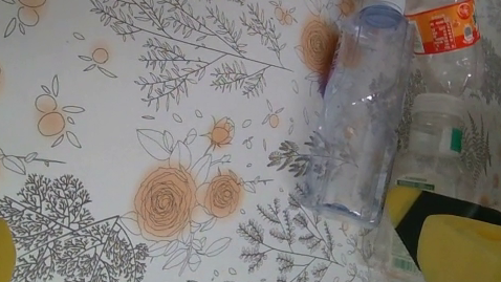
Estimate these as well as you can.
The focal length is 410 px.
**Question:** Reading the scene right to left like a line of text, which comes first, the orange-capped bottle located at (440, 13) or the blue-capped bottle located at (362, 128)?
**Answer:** The orange-capped bottle

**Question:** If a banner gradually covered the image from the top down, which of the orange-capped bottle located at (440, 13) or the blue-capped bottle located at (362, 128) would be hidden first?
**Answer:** The orange-capped bottle

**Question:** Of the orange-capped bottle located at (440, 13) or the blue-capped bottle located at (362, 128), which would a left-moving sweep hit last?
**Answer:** The blue-capped bottle

